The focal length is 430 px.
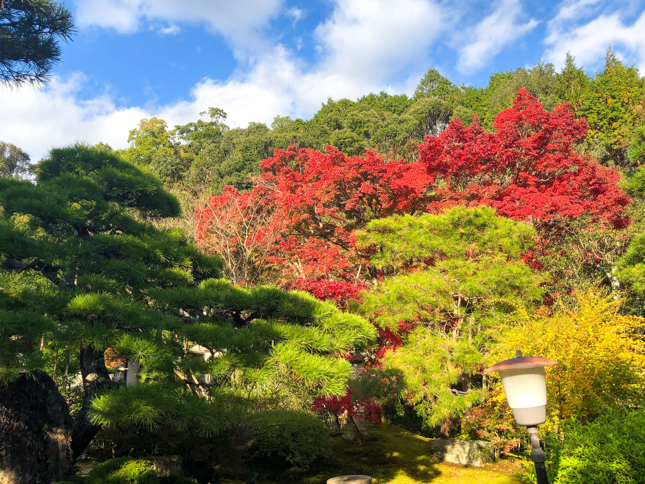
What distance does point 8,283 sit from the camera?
10.9 feet

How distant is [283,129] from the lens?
23.2m

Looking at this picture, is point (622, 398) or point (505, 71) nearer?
point (622, 398)

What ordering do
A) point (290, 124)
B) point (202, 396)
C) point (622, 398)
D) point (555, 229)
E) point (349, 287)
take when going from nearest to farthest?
point (202, 396) < point (622, 398) < point (349, 287) < point (555, 229) < point (290, 124)

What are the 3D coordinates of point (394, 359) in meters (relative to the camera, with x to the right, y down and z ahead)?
(1.11, 1.80, 6.63)

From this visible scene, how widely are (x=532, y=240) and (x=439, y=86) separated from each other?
960 inches

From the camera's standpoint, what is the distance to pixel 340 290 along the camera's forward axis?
7.84 metres

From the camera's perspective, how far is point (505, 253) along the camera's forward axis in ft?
23.9

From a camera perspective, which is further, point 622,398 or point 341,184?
point 341,184

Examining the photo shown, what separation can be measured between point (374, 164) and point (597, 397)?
6546 mm

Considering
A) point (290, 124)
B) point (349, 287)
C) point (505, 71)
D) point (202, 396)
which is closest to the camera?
point (202, 396)

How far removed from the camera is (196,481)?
222 inches

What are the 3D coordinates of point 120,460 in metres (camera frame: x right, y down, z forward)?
(-2.32, 2.52, 4.99)

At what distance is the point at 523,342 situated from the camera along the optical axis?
565 centimetres

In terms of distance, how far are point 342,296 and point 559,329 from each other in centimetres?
362

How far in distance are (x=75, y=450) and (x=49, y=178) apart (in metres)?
2.83

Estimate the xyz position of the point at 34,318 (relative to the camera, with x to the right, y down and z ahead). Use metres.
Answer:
(-1.94, 0.51, 2.92)

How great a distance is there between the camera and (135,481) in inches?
188

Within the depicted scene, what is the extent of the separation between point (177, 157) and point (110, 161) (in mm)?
17450

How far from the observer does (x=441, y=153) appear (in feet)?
33.3

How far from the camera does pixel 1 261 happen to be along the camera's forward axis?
3.75 meters

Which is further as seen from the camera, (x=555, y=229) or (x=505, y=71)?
(x=505, y=71)

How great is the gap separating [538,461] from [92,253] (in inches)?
158
